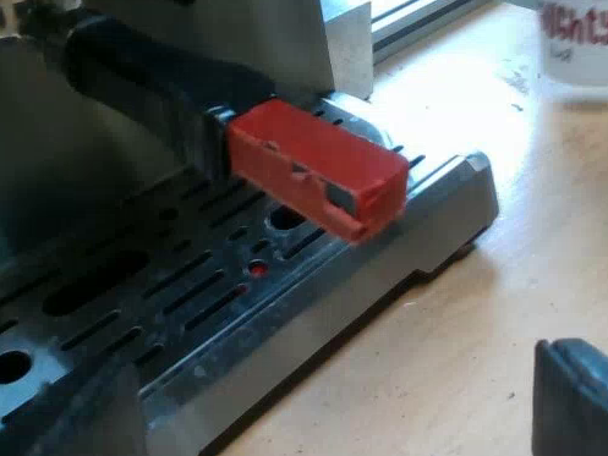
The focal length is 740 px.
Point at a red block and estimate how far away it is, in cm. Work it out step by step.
Position in the image: (315, 165)
Opposite edges: (227, 125), (400, 211)
Size in pixels = √((400 − 227)² + (211 − 125)²) = 193 px
Real size ≈ 5.0 cm
Depth = focal length × real size ÷ size in pixels = 740 × 5.0 ÷ 193 = 19.2 cm
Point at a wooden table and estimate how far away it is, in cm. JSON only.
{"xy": [553, 281], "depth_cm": 41.8}
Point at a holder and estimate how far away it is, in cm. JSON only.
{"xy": [149, 80], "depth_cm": 20.6}
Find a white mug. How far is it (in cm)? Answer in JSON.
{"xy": [596, 6], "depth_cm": 49.6}
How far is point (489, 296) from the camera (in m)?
0.411
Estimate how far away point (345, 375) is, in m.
0.371
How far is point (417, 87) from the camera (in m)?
0.600
